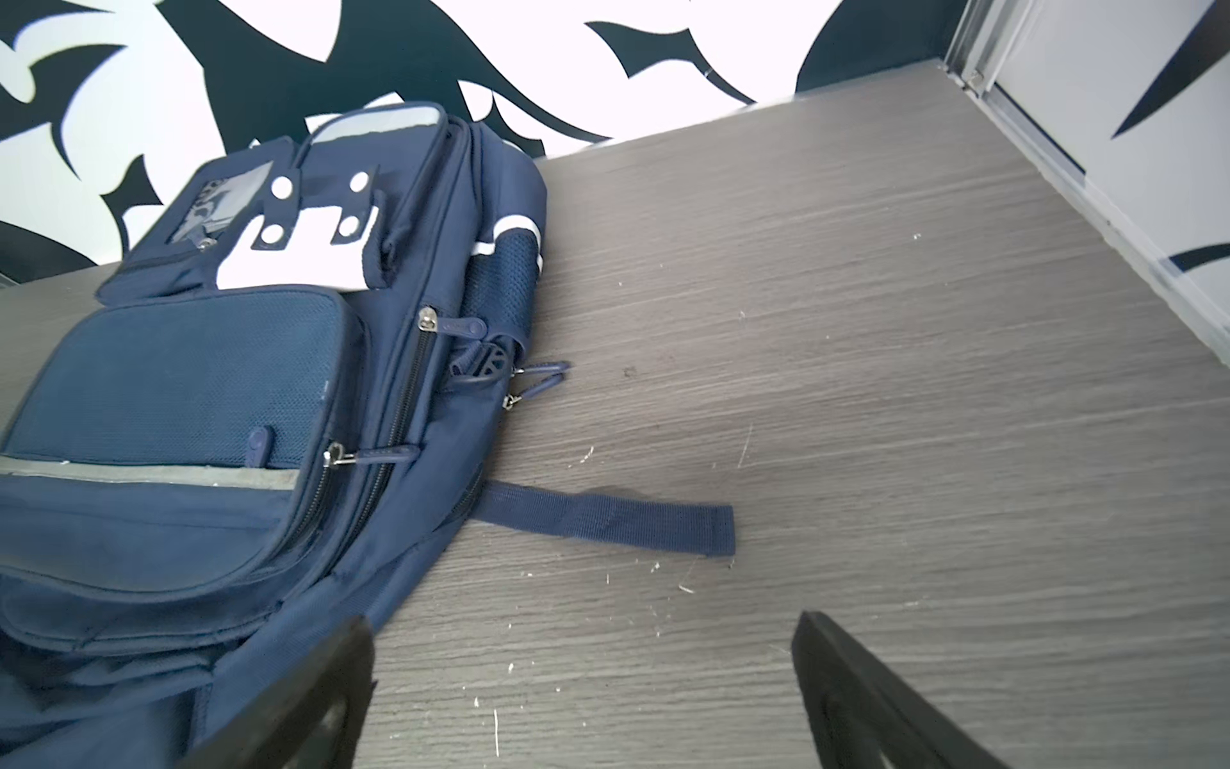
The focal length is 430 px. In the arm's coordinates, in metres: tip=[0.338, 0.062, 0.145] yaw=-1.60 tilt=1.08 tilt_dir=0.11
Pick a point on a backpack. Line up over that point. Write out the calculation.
Backpack: at (200, 398)
Spot straight below the gripper: (669, 670)
Gap right in the picture ≈ -0.242 m
Gap up in the picture ≈ 0.117 m
Picture right, in the arm's axes = (cos(yaw), sin(yaw)) = (cos(-1.60), sin(-1.60)) = (-0.029, -1.000)
Picture up, in the arm's axes = (-sin(yaw), cos(yaw)) = (1.000, -0.029)
Move = gap right × picture right + gap up × picture up = -0.242 × (-0.029, -1.000) + 0.117 × (1.000, -0.029) = (0.124, 0.239) m
Goal = tip + move = (0.338, 0.062) + (0.124, 0.239) = (0.462, 0.301) m
Length of the move = √(0.124² + 0.239²) = 0.269 m
Lined up before moving (within 0.02 m)? 0.269 ≥ 0.02, so no
